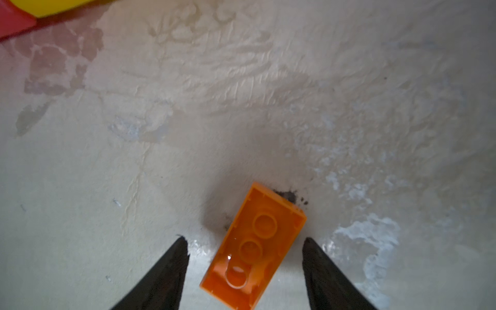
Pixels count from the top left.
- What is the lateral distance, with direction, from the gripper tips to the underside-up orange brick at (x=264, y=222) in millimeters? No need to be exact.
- 10 millimeters right
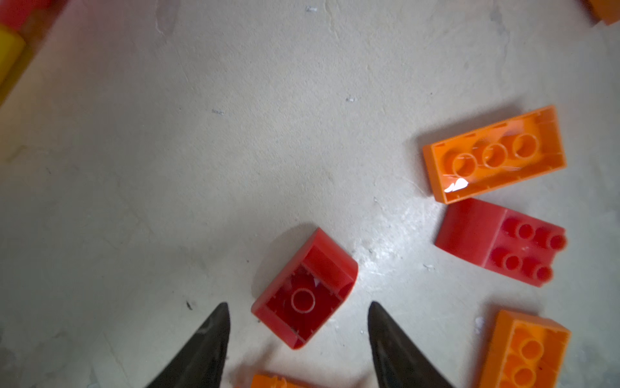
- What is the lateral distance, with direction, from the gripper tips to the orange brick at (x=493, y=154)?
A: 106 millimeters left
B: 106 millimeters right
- B
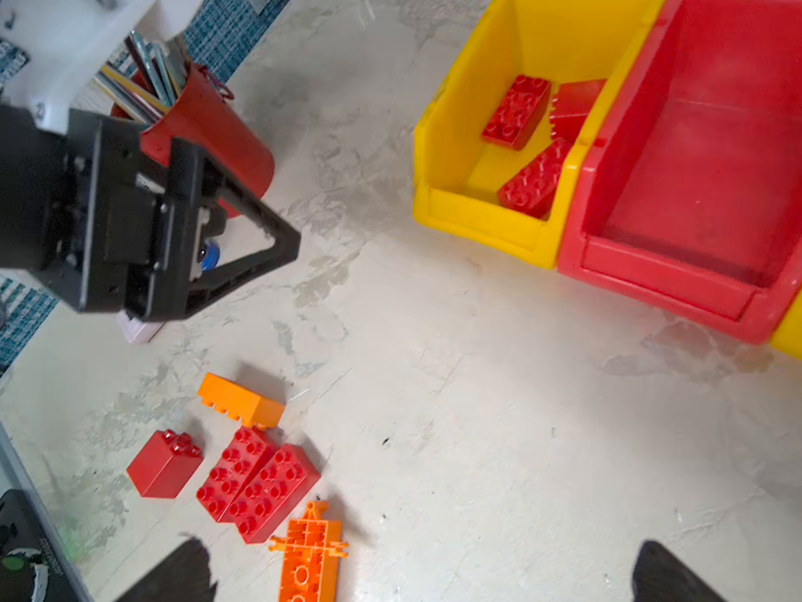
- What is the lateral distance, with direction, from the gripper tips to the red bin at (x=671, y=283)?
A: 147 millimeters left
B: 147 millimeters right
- B
